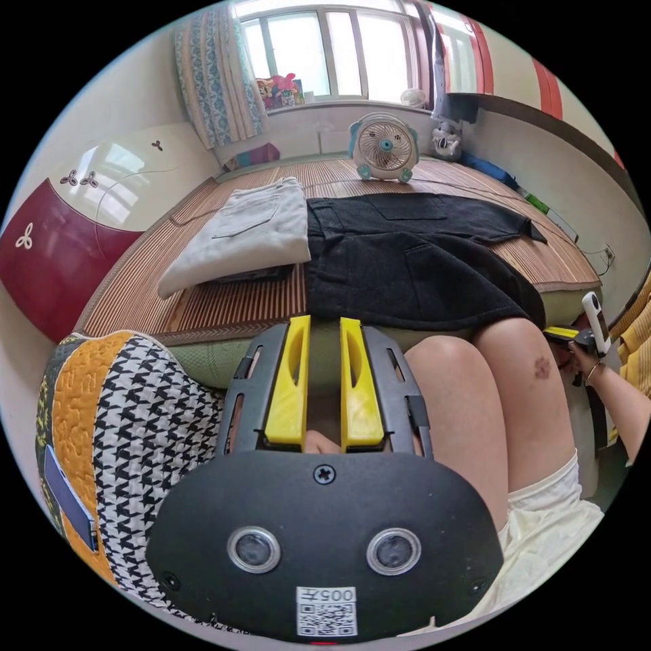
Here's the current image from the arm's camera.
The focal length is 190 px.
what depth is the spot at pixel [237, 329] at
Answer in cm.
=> Approx. 37.1 centimeters.
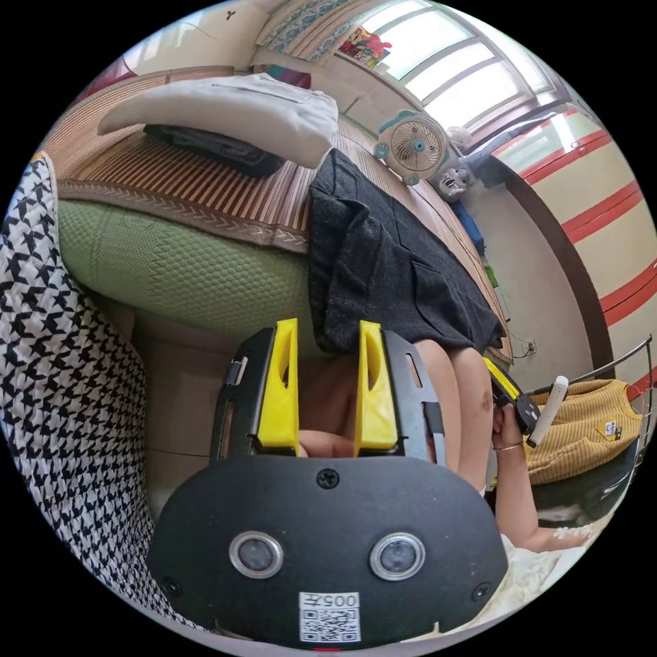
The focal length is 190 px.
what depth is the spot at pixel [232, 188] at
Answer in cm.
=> Approx. 20.6 centimeters.
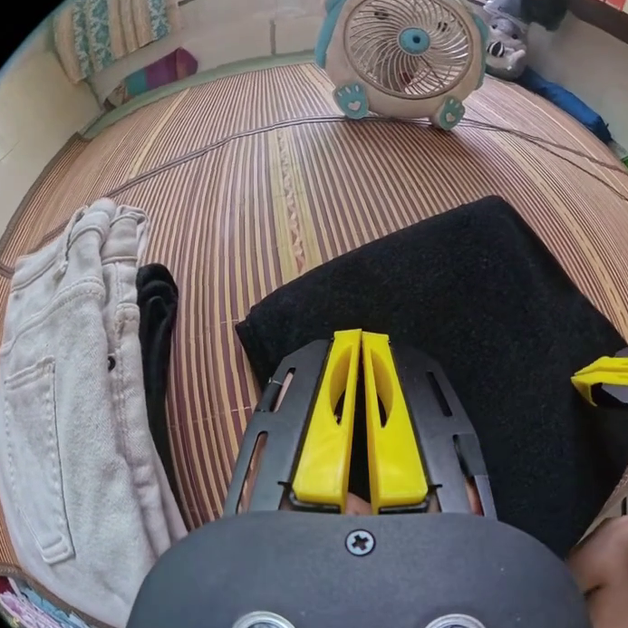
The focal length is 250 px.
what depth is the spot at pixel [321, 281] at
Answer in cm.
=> Approx. 23.3 centimeters.
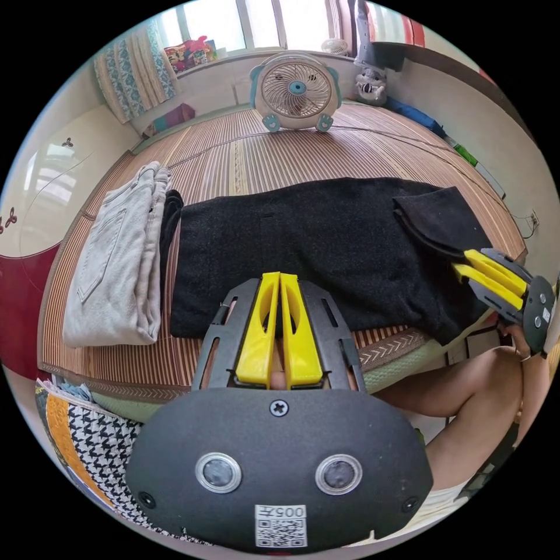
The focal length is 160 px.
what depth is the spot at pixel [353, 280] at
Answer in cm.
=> Approx. 23.9 centimeters.
